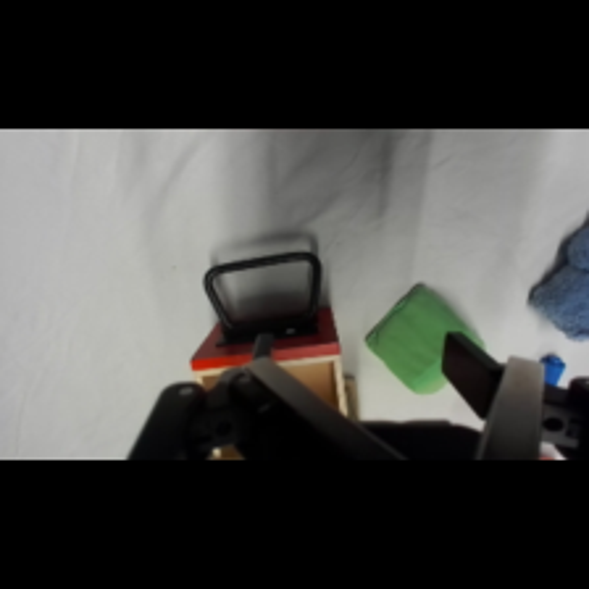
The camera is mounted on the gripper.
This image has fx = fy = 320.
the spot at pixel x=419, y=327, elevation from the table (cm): 2.5
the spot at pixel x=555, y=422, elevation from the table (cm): 22.0
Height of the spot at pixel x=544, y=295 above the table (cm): 1.7
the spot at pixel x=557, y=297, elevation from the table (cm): 2.9
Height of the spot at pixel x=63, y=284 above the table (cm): 0.0
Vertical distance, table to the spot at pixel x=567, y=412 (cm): 22.0
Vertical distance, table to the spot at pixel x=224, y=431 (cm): 22.2
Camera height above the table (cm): 30.2
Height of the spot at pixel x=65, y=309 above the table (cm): 0.0
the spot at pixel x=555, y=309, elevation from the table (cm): 3.1
